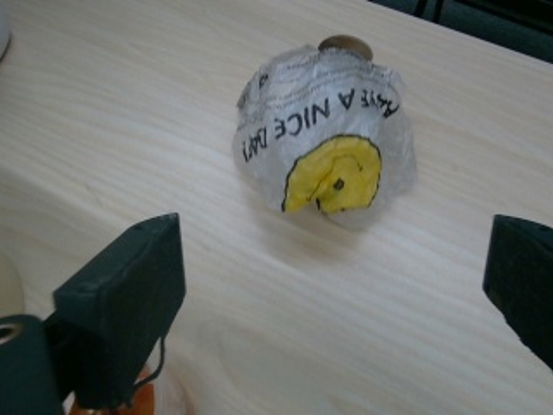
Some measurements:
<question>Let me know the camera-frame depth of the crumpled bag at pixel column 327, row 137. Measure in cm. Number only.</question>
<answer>20.4</answer>
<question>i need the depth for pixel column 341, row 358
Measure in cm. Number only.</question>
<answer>20.9</answer>
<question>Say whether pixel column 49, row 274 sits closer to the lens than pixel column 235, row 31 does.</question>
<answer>yes</answer>
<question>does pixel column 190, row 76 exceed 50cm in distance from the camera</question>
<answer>no</answer>
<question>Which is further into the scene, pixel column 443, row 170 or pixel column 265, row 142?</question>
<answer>pixel column 443, row 170</answer>
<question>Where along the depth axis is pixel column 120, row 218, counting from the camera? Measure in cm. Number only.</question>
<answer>25.5</answer>
